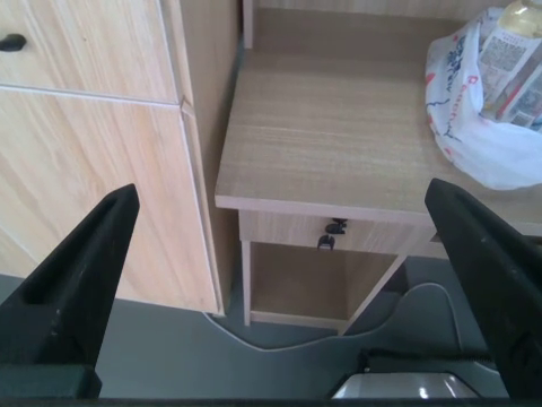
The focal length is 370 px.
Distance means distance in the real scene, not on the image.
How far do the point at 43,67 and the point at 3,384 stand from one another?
44.2 centimetres

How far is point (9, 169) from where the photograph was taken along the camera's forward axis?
571 mm

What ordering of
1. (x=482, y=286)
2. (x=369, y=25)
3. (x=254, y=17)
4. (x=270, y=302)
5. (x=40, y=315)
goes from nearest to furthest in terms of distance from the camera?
(x=40, y=315) → (x=482, y=286) → (x=254, y=17) → (x=369, y=25) → (x=270, y=302)

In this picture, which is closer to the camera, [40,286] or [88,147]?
[40,286]

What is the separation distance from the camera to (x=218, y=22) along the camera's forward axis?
1.664 ft

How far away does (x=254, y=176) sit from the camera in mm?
517

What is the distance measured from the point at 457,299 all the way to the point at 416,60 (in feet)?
2.70

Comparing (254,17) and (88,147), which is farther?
(254,17)

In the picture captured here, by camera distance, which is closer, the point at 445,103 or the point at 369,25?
the point at 445,103

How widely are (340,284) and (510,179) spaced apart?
644 mm

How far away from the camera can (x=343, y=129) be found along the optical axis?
583mm

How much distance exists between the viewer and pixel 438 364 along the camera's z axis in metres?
1.09

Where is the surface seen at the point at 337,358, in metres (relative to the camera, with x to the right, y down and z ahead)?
(0.185, 0.446, 1.083)

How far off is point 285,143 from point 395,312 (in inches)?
32.52

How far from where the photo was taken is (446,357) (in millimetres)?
1103

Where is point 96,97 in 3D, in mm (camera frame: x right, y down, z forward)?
(-208, -125, 432)

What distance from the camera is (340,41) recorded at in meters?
0.72

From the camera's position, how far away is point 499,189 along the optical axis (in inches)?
20.21

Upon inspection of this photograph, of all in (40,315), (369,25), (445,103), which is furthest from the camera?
(369,25)

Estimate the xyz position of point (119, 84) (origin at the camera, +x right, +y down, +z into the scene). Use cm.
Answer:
(-17.2, -13.4, 41.2)

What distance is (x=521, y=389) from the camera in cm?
8.8

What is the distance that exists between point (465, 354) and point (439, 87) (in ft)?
2.85

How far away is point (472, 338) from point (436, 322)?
0.349 feet
